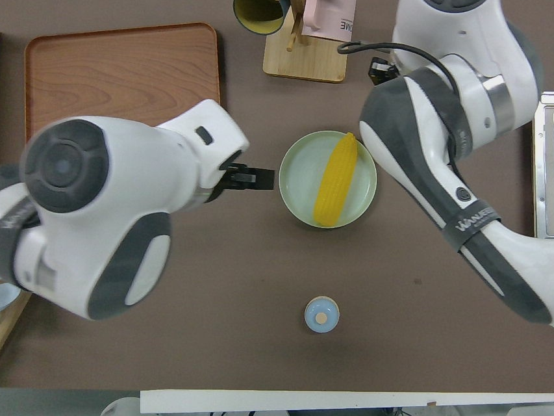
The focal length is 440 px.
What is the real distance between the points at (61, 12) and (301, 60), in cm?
48.9
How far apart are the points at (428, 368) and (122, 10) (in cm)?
90.6
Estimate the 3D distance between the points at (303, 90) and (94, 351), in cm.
62.1
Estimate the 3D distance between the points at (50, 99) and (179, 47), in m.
0.266
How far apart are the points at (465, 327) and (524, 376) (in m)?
0.135
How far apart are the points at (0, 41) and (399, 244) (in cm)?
87.4
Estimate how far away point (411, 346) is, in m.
0.826
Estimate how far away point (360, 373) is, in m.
0.817
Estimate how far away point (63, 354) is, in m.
0.814
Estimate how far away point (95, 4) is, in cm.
88.2
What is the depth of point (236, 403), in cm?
81.6
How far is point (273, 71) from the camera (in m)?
0.866
